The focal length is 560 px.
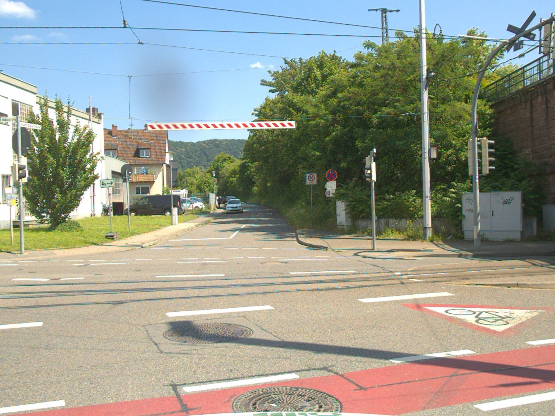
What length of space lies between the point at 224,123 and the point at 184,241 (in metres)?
5.94

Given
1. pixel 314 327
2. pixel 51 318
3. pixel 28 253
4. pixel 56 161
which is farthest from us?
pixel 56 161

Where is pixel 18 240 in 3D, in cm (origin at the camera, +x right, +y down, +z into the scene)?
(-994, 118, 2129)

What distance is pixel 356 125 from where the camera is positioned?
27.8 meters

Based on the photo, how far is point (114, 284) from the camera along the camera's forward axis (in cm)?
1069

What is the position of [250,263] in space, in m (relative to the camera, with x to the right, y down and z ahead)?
(-0.74, 1.45, 15.29)

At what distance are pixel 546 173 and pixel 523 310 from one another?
52.9 feet

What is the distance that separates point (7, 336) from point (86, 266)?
944cm

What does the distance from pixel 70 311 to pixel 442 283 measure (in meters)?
6.08

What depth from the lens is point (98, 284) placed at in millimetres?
10708

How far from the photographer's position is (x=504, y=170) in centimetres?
2459

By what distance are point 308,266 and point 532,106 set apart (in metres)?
14.2

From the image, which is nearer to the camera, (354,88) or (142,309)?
(142,309)

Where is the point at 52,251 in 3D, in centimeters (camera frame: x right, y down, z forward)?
(-787, 144, 1944)

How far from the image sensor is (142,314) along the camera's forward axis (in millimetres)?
7620

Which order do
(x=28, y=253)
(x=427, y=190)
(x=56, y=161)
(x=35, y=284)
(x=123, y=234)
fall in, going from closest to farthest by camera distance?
(x=35, y=284) → (x=28, y=253) → (x=427, y=190) → (x=123, y=234) → (x=56, y=161)

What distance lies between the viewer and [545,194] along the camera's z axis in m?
22.1

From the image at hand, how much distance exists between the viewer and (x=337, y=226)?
25937 millimetres

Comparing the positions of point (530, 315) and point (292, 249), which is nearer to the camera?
point (530, 315)

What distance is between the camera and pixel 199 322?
7.12 meters

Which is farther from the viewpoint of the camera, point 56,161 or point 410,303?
point 56,161

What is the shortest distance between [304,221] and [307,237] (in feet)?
23.0

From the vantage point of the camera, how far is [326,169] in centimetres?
2936
